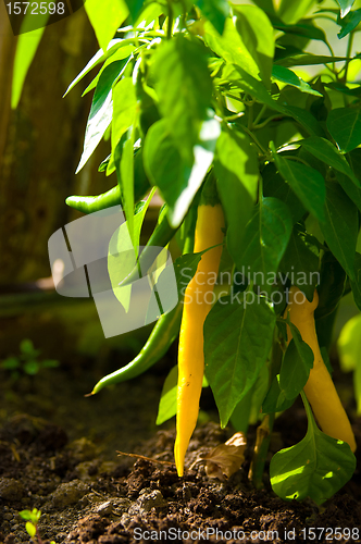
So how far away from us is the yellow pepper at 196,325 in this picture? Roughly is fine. About 38 cm.
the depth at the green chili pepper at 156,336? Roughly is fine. About 41 cm.
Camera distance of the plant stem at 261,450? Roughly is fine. About 42 cm.
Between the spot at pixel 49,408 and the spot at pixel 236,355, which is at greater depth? The spot at pixel 49,408.
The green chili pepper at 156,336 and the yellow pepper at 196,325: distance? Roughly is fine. About 4 cm.
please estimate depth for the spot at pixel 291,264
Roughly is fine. About 35 cm.
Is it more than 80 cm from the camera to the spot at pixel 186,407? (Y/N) N.
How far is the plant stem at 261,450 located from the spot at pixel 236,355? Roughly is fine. About 11 cm.
